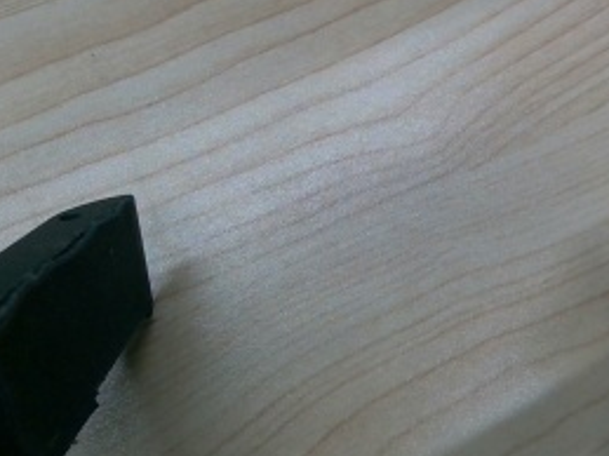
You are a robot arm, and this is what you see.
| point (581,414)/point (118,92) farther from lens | point (118,92) |
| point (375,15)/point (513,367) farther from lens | point (375,15) |
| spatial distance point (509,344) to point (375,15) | 8.3 centimetres |
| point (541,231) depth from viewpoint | 9.9 centimetres |
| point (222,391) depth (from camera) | 9.4 centimetres |
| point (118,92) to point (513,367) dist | 10.2 centimetres |
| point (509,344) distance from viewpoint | 9.1 centimetres |
